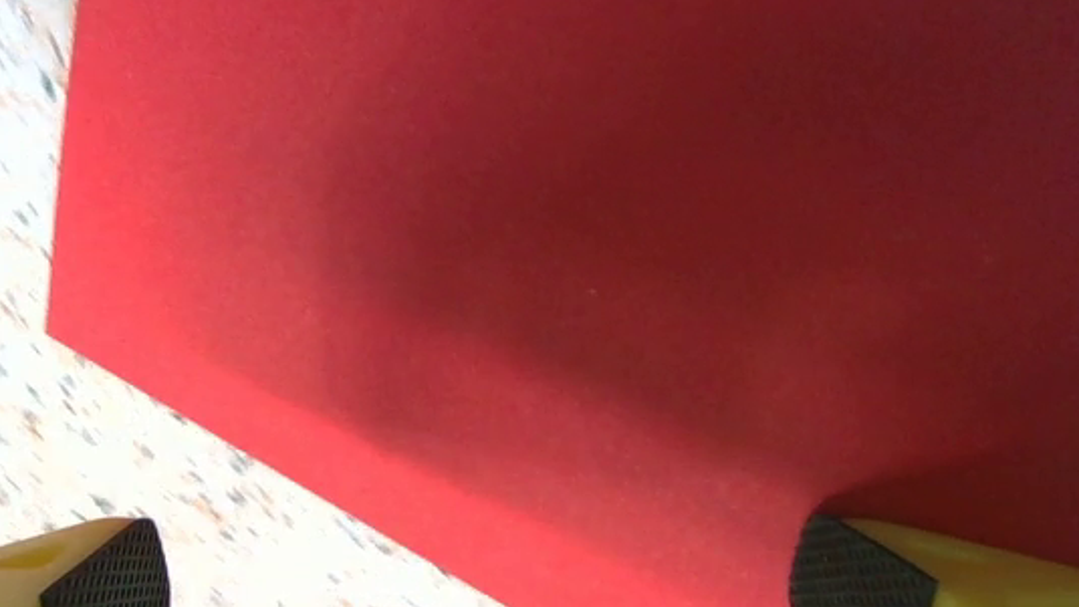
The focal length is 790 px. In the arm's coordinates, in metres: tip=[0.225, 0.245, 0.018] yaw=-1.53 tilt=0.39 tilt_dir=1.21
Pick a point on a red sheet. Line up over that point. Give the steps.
Red sheet: at (595, 166)
Spot straight below the gripper: (520, 497)
Error right in the picture ≈ 0.009 m
Error up in the picture ≈ 0.045 m
Picture right, in the arm's axes = (cos(yaw), sin(yaw)) = (cos(-1.53), sin(-1.53)) = (0.041, -0.999)
Picture up, in the arm's axes = (-sin(yaw), cos(yaw)) = (0.999, 0.041)
Move = error right × picture right + error up × picture up = 0.009 × (0.041, -0.999) + 0.045 × (0.999, 0.041) = (0.045, -0.007) m
Target = tip + move = (0.225, 0.245) + (0.045, -0.007) = (0.270, 0.238) m
Length of the move = √(0.045² + (-0.007)²) = 0.046 m
Lined up before the move (within 0.02 m)? 0.046 ≥ 0.02, so no
